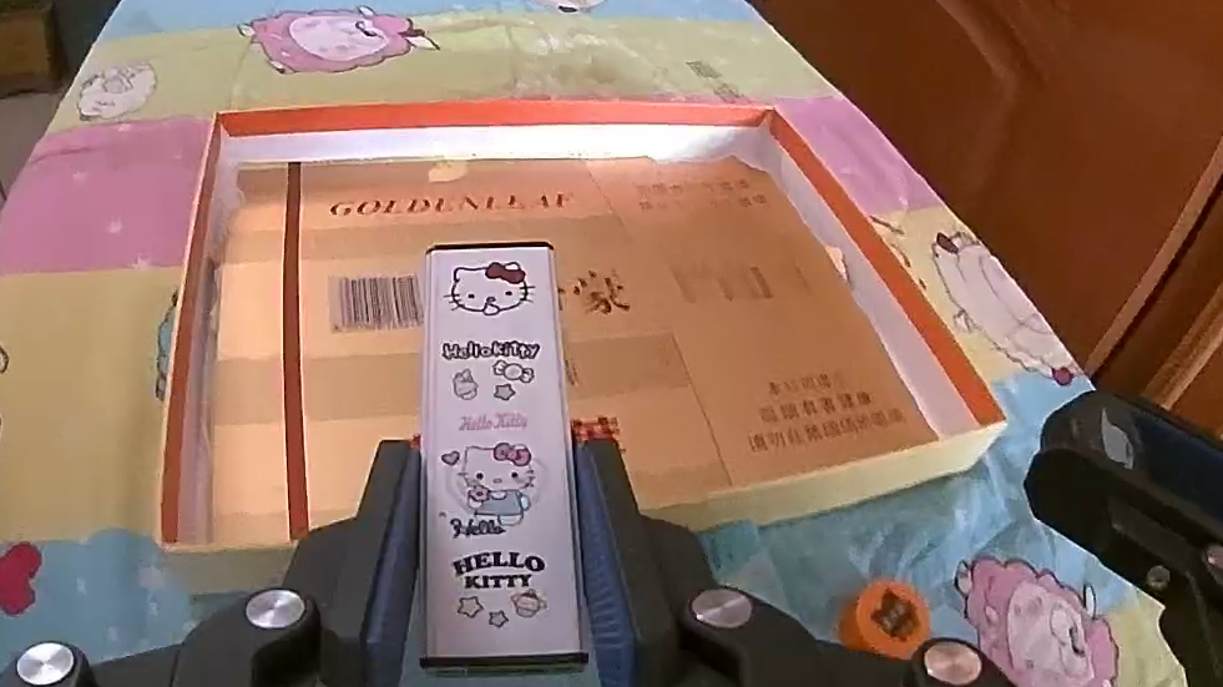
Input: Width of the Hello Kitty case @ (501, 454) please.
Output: 0.9 inches
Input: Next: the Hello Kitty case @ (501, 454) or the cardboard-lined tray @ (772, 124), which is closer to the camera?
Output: the Hello Kitty case
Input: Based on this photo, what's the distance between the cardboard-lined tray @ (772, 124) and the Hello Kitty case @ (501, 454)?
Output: 13.6 inches
